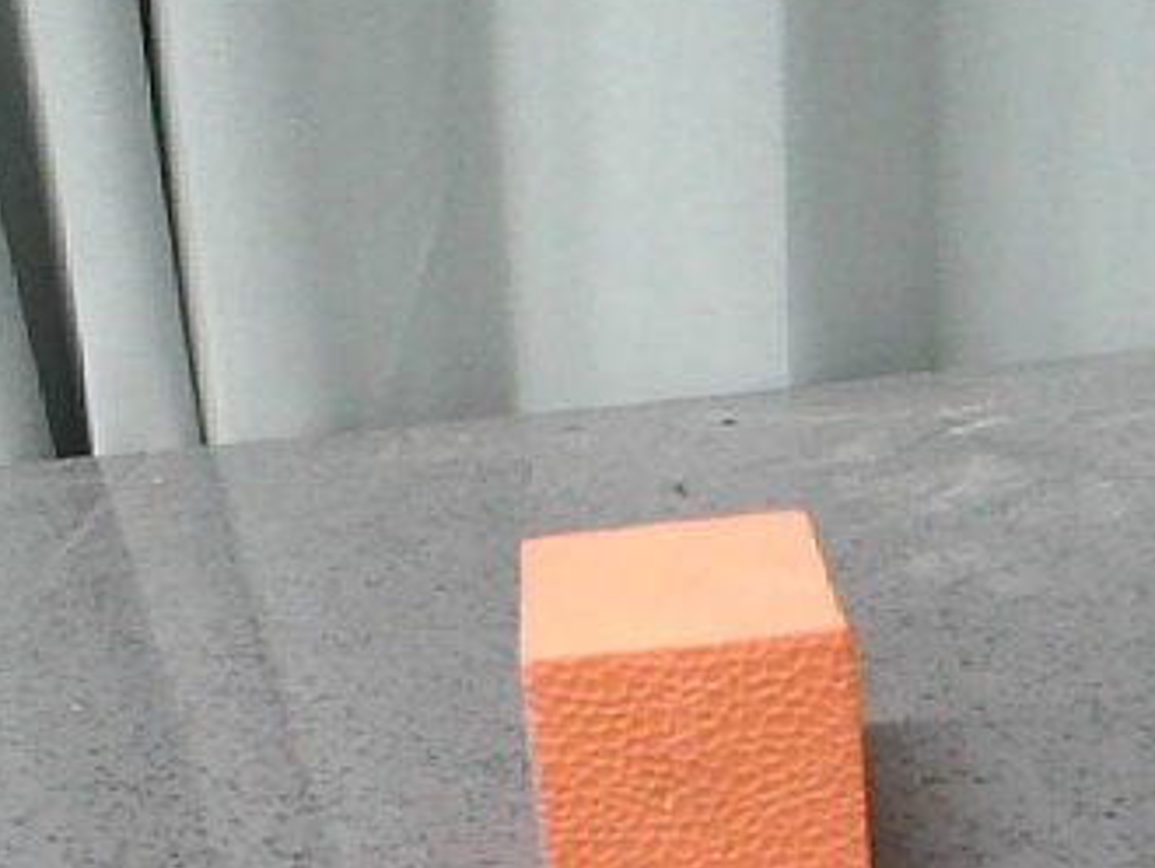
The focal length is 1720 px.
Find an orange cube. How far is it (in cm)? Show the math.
Location: (687, 649)
Edges: (533, 743), (860, 710)
Size in pixels = sqrt((860 - 533)^2 + (743 - 710)^2) = 329 px
True size: about 5.8 cm
Depth = focal length * true size / size in pixels = 1720 * 5.8 / 329 = 30.3 cm
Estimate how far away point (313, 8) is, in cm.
61.6
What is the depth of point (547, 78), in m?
0.627
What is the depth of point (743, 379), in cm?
66.7
